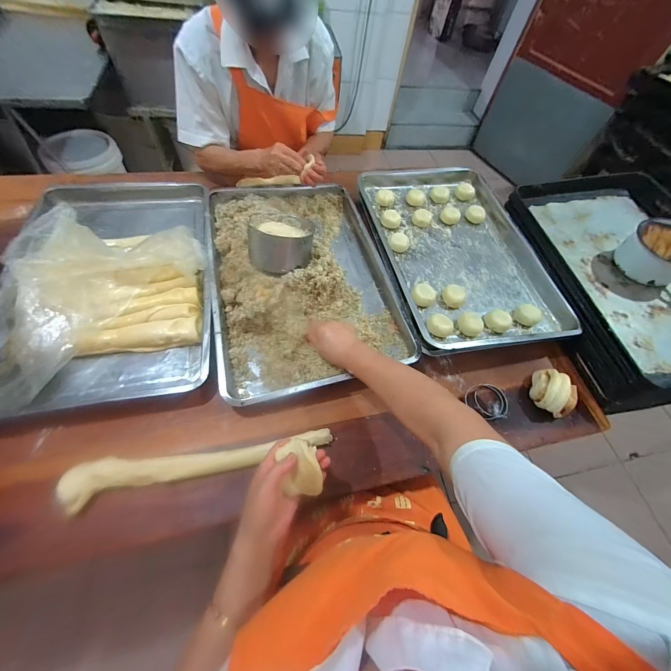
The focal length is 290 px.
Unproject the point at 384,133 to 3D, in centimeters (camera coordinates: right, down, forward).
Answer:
(37.4, -152.8, 217.6)

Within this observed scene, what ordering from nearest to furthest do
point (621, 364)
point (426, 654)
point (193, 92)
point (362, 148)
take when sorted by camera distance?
point (426, 654) → point (621, 364) → point (193, 92) → point (362, 148)

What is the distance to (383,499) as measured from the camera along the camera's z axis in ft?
1.723

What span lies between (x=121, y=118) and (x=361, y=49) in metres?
1.336

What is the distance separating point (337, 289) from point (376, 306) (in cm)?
10.7

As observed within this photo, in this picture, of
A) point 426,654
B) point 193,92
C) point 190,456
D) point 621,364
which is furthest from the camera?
point 193,92

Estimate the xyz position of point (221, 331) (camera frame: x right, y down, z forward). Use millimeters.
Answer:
(-226, -8, 571)

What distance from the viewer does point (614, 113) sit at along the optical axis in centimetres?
143.4

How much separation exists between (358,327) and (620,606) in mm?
517

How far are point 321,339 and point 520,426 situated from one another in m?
0.429

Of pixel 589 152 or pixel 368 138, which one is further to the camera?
pixel 368 138

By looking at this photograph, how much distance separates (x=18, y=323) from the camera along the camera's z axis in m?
0.503

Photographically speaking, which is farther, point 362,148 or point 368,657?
point 362,148

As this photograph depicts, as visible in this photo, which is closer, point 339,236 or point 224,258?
point 224,258

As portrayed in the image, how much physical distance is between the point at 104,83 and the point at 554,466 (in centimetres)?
262.0

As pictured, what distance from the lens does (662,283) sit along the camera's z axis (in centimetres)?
67.0

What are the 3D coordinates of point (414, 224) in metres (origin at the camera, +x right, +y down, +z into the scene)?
(0.222, -0.311, 0.808)

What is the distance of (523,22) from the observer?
176.0cm

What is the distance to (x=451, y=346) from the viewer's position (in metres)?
0.555

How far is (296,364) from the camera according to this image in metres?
0.577

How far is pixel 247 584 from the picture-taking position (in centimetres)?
34.2

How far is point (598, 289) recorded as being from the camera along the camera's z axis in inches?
26.78

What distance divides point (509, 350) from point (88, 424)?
0.845 meters
